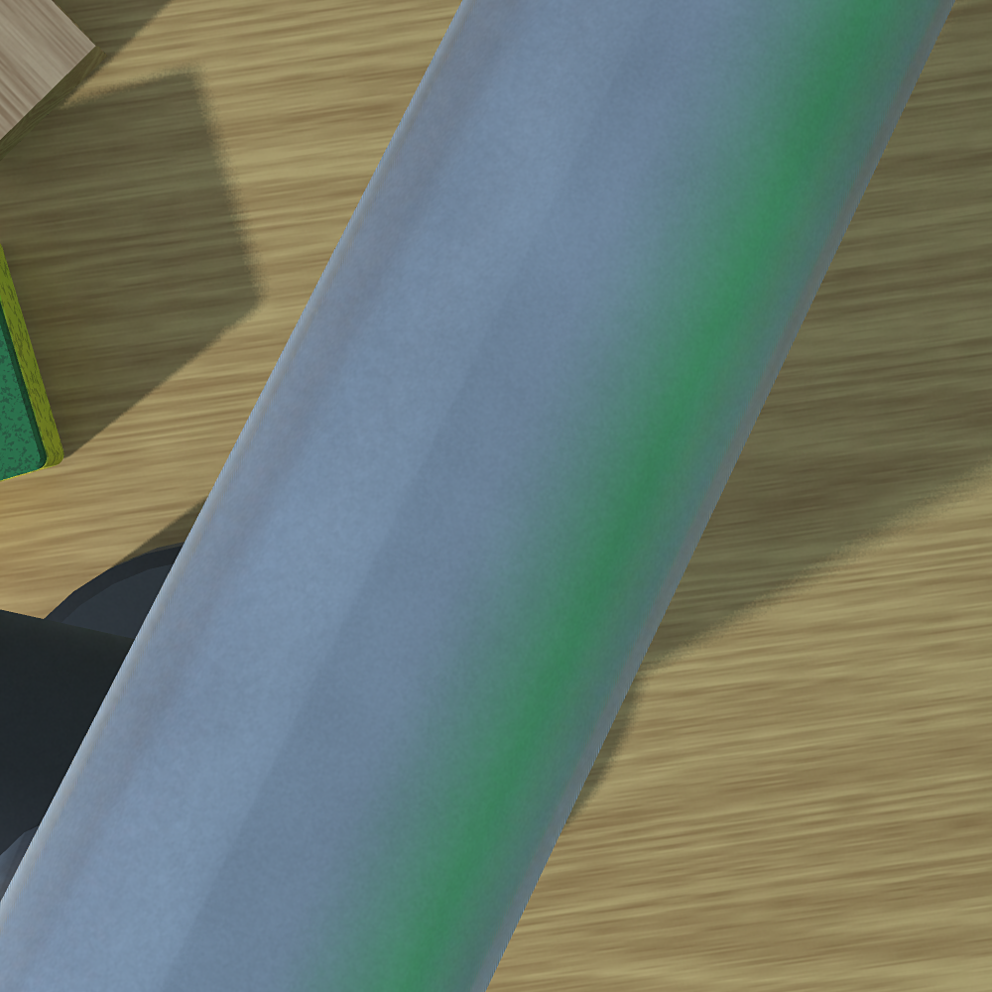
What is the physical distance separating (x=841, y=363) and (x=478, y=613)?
1.298ft

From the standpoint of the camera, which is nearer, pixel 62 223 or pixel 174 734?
pixel 174 734

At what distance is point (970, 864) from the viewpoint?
0.83 m

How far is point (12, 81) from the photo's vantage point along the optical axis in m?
0.80

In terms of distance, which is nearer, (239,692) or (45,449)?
(239,692)

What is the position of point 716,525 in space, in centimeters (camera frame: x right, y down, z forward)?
(6.0, 0.8, 82.4)

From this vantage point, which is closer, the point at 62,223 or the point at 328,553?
the point at 328,553

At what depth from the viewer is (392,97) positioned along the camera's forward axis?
0.82 metres

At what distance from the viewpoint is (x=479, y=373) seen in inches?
17.65

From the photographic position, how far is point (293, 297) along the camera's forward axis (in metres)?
0.82

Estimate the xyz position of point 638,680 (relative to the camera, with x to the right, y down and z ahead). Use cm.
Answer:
(3.9, 5.0, 82.6)

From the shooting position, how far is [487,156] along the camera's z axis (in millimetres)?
460

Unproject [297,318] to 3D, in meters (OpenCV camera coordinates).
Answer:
(-0.054, -0.048, 0.822)

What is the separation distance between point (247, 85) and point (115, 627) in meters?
0.15

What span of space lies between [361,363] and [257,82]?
0.38 meters

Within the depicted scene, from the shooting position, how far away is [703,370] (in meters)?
0.46

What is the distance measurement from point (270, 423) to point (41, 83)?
0.36 m

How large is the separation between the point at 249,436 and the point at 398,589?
0.142 feet

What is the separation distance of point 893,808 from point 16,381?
26.4cm

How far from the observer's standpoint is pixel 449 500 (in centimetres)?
44.4

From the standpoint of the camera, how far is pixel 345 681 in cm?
43.8
